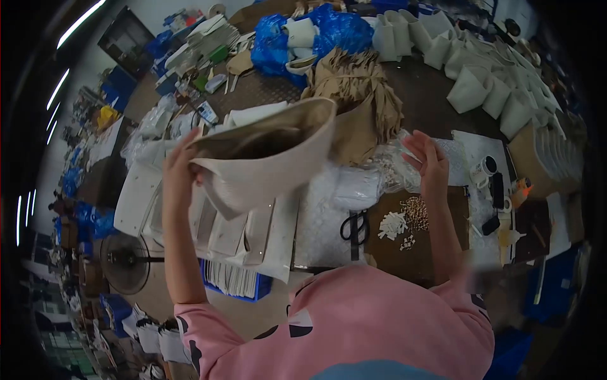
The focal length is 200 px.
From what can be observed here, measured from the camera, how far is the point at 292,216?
74.4 cm

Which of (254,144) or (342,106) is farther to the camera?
(342,106)

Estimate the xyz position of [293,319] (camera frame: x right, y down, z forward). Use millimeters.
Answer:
(-9, 191, 258)

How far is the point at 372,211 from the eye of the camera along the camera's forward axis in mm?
676

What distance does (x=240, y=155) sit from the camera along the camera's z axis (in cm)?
39.8

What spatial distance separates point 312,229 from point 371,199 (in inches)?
9.50

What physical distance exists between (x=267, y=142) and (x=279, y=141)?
0.027 meters

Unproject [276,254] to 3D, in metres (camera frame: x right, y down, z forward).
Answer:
(-0.085, 0.221, 0.713)

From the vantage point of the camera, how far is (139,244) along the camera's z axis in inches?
45.63

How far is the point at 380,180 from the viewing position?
0.675 m

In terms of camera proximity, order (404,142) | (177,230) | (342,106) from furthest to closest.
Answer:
(342,106) > (404,142) > (177,230)

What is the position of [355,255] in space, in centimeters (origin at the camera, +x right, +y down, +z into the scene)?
(20.3, 21.3, 65.7)

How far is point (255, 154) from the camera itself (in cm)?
42.8

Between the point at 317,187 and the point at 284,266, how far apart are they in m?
0.330

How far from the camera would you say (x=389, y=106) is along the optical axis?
1.850 ft

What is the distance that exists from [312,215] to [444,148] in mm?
658

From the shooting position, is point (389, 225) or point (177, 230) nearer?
point (177, 230)

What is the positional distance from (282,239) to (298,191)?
0.193 meters

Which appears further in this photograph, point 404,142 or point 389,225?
point 389,225

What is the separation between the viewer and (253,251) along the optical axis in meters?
0.671

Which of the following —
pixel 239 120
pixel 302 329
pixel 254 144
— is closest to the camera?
pixel 302 329

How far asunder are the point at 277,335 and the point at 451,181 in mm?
843

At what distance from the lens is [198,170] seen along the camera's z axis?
0.285 metres
